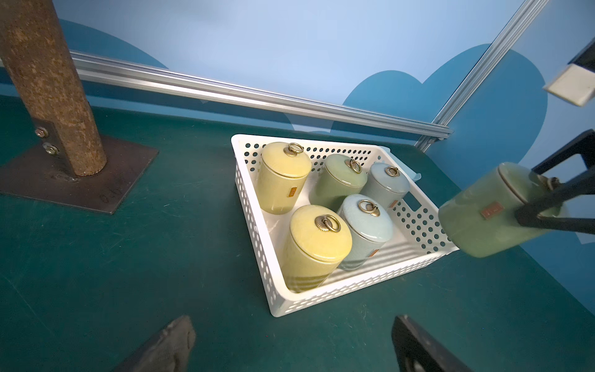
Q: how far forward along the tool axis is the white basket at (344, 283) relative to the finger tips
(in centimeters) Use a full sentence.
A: Looking down the gripper's axis, the fingertips are behind the white basket at (344, 283) by 9.5 cm.
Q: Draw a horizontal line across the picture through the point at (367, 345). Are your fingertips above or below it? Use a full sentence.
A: In the picture, the fingertips are above the point at (367, 345).
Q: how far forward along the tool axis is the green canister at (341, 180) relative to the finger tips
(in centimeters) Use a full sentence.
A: Looking down the gripper's axis, the fingertips are behind the green canister at (341, 180) by 24.6 cm.
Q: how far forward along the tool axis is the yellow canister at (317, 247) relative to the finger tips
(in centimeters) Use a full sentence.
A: Looking down the gripper's axis, the fingertips are behind the yellow canister at (317, 247) by 11.7 cm.
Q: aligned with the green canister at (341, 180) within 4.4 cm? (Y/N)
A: N
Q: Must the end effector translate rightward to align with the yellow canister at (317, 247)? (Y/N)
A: Y
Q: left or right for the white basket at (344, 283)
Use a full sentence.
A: To grasp the white basket at (344, 283), the jaws have to slide right.
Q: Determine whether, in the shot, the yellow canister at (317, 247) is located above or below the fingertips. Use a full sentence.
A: The yellow canister at (317, 247) appears above the fingertips in the shot.
